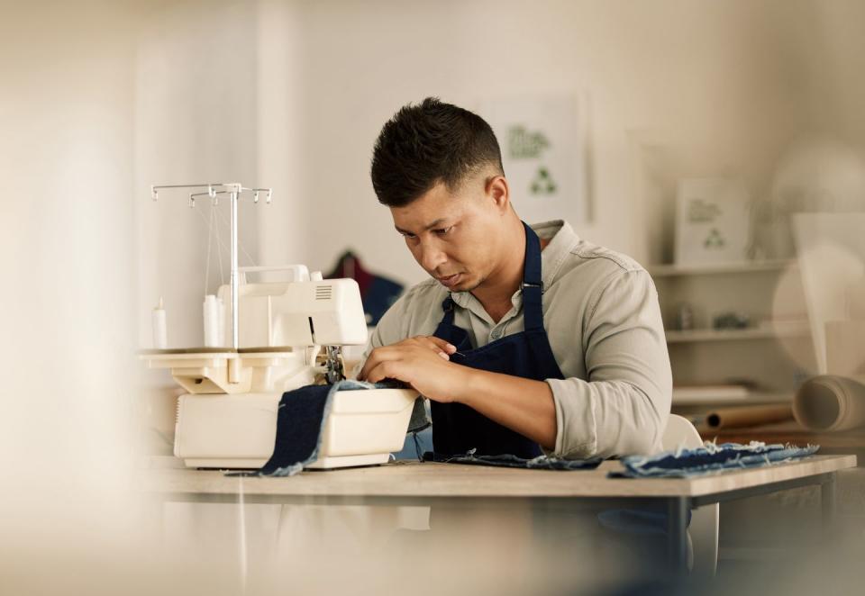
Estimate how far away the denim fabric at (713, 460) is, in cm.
259.8
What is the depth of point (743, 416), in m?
4.123
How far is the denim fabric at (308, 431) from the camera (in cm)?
269.7
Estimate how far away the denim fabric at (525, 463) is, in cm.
271.2
